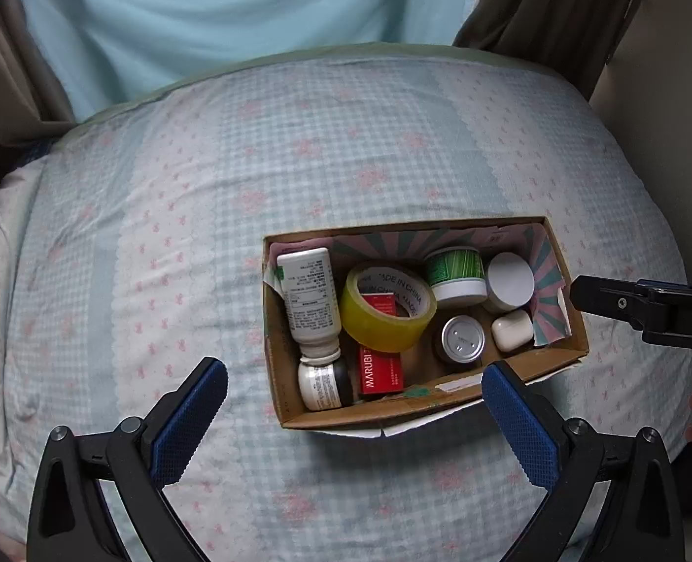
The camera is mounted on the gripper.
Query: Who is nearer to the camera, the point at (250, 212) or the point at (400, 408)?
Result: the point at (400, 408)
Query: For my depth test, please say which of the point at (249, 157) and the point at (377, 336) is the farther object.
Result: the point at (249, 157)
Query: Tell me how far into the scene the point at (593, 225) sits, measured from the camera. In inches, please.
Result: 16 in
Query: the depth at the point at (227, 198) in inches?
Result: 16 in
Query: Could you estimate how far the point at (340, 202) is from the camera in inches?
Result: 16 in
